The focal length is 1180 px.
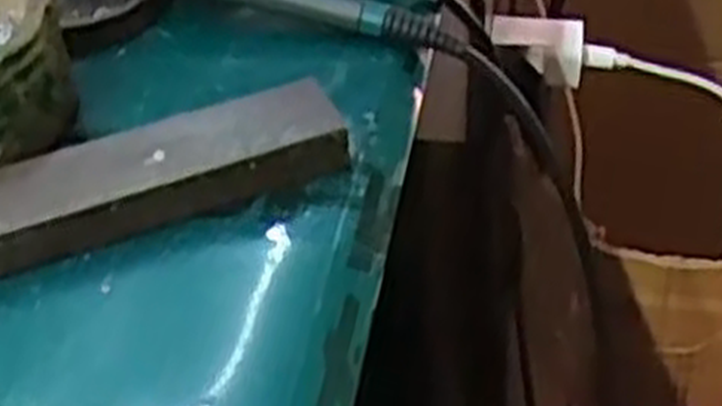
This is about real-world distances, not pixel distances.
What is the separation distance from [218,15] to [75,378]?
0.523 ft

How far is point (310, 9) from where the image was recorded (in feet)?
1.365

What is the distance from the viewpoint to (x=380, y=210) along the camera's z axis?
356 mm

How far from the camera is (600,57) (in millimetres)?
583

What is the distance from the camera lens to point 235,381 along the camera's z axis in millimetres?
306

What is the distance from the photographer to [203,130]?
0.360 metres

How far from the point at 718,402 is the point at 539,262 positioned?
0.126 metres

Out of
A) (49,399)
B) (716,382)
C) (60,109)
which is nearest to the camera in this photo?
(49,399)

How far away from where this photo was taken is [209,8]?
1.385 feet

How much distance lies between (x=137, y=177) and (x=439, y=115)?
0.236m

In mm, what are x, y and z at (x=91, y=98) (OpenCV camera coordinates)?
(-92, -36, 403)

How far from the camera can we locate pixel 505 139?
58.6 centimetres

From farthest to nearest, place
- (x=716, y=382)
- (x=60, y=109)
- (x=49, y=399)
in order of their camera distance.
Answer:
1. (x=716, y=382)
2. (x=60, y=109)
3. (x=49, y=399)

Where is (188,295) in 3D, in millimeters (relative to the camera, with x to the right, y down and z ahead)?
(-49, 26, 334)

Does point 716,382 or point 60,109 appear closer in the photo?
point 60,109

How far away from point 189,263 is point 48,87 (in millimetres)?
76

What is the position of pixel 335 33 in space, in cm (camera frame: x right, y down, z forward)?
(-0.9, -6.0, 41.7)

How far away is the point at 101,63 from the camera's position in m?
0.414

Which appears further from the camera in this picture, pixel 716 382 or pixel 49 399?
pixel 716 382

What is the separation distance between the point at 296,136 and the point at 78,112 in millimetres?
86

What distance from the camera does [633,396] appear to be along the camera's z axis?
2.145ft

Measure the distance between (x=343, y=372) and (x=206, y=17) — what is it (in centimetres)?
16.3
